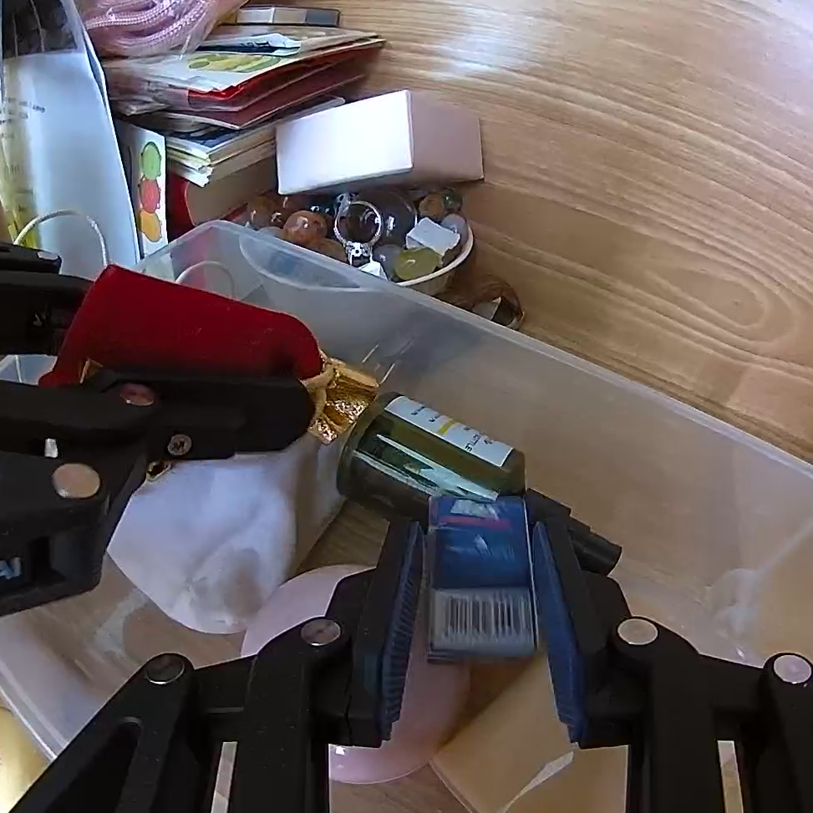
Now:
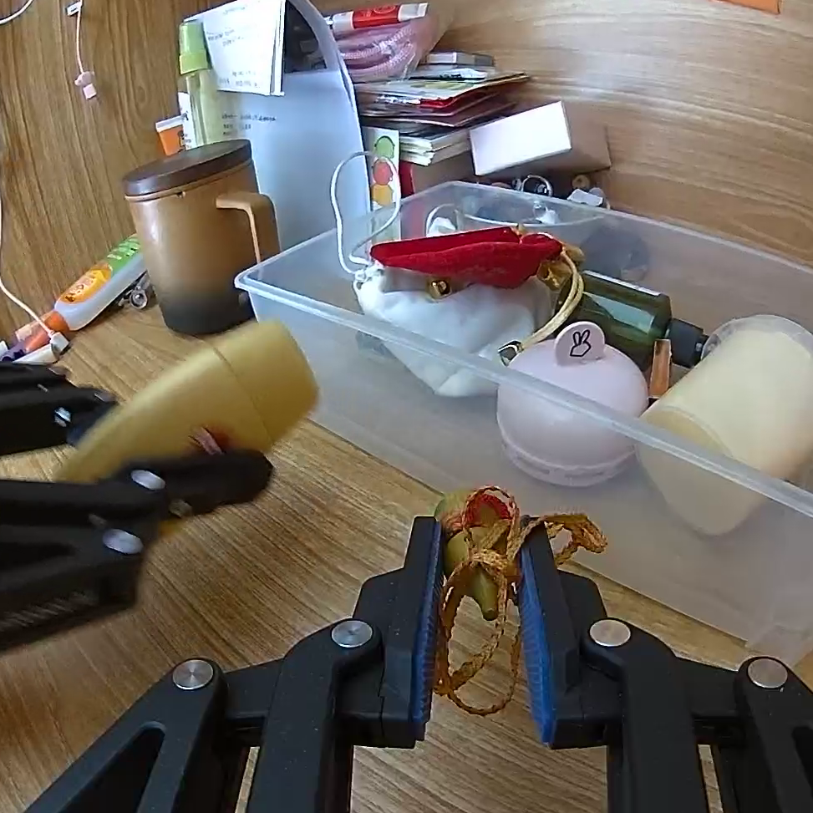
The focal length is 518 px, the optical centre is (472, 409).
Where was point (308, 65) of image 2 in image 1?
[62, 42]
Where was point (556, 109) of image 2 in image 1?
[400, 103]
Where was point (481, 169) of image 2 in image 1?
[286, 186]
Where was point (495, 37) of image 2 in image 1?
out of view
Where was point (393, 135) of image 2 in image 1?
[160, 142]
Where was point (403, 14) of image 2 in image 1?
out of view
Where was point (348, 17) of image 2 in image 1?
out of view
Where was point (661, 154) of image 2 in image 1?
[558, 169]
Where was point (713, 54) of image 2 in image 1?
[663, 34]
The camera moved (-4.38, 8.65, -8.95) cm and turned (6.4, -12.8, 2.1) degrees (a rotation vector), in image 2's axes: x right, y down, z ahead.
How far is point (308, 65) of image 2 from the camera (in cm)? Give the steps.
Same point in image 1: (62, 42)
Lens distortion: too large to triangulate
Depth by eye ≈ 27.1 cm
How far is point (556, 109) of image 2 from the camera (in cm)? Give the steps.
Same point in image 1: (400, 103)
Lens distortion: too large to triangulate
Depth by eye ≈ 27.6 cm
